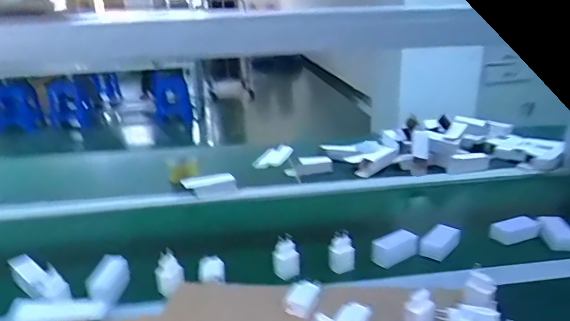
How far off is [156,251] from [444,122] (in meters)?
0.888

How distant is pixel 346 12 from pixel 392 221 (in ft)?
2.610

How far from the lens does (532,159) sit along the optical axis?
127.1cm

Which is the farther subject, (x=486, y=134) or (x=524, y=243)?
(x=486, y=134)

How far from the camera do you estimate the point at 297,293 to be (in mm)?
703

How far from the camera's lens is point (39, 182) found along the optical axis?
2.080 meters

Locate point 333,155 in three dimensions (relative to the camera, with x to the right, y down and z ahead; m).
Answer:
(0.147, -0.014, 1.315)

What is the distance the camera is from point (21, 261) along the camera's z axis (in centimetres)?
81.6

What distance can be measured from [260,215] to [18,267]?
55.7cm

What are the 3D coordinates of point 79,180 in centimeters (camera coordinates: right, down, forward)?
(-94.2, 9.2, 200.1)

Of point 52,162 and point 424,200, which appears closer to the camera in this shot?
point 424,200

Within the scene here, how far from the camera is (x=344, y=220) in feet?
4.128

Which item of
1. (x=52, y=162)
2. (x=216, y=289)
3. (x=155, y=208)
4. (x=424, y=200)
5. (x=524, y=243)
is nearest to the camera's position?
(x=216, y=289)

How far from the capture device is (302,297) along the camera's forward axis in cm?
69.8

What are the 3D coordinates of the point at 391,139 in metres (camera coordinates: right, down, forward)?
(0.320, -0.064, 1.313)

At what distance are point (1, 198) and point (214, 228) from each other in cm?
152.0

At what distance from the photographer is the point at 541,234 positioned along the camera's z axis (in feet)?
2.926

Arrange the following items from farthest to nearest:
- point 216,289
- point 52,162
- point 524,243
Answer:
point 52,162 > point 524,243 > point 216,289

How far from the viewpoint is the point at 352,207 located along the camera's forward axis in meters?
1.219

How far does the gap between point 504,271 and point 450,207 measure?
522mm

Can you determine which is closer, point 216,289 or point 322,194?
point 216,289

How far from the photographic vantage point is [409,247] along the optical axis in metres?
0.855

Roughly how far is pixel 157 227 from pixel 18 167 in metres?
1.346
